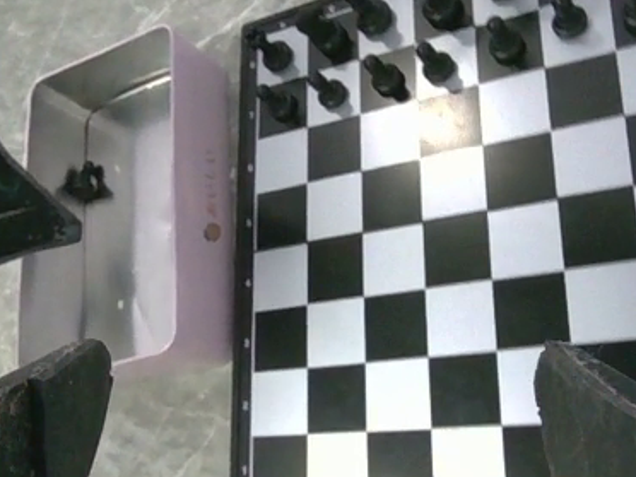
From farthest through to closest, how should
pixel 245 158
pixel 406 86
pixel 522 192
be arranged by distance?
pixel 245 158 → pixel 406 86 → pixel 522 192

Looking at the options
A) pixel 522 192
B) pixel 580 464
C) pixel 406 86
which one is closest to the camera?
pixel 580 464

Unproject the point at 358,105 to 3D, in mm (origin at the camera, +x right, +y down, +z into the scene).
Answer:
(21, -69, 387)

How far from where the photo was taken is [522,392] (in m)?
0.305

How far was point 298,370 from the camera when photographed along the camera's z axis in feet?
1.191

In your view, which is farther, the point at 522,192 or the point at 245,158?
the point at 245,158

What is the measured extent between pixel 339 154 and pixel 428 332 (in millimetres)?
107

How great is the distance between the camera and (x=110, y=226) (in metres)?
0.476

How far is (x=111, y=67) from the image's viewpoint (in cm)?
46.7

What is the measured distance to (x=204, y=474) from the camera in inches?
15.50

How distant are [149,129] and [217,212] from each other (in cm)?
9.8

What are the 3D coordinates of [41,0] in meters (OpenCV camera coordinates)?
(-0.210, -0.181, 0.581)

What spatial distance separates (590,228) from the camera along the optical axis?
0.309 metres

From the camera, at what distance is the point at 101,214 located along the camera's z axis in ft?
1.582

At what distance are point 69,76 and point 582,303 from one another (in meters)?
0.337

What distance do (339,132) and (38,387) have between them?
0.287 metres

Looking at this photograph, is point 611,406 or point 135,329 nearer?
point 611,406

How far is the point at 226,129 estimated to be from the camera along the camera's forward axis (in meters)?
0.445

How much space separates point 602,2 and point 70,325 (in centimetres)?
34.3

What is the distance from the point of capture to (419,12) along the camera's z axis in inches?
15.06

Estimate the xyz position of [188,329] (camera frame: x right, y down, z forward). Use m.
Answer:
(-0.064, 0.046, 0.373)

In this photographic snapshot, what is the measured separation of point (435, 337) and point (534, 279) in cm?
5.1
